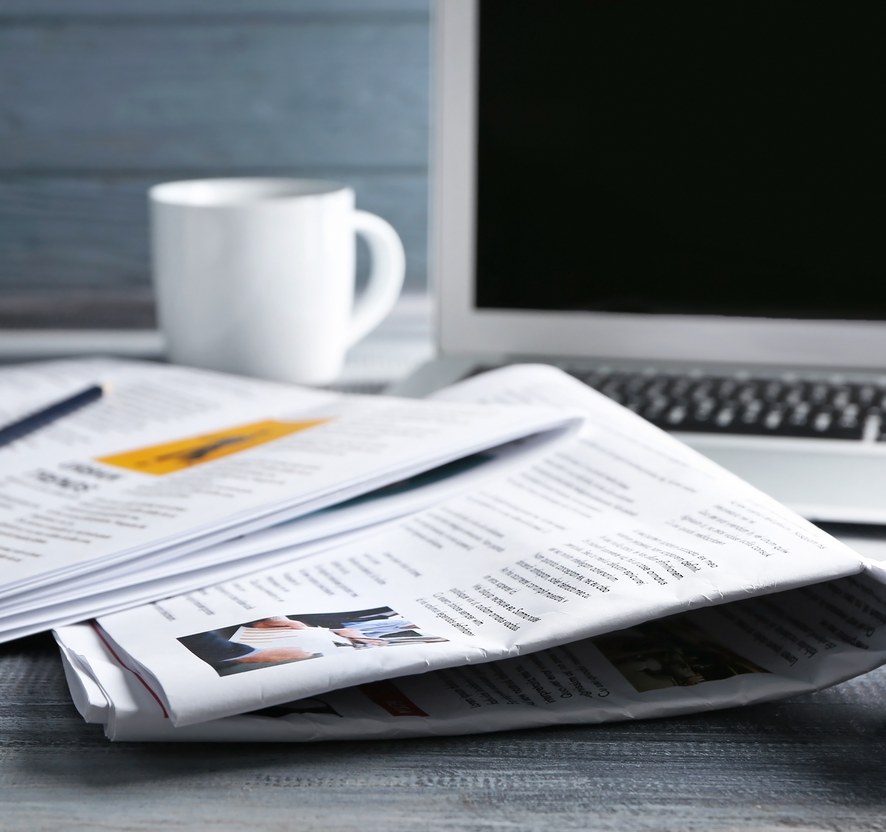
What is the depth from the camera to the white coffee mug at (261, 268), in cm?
116.2
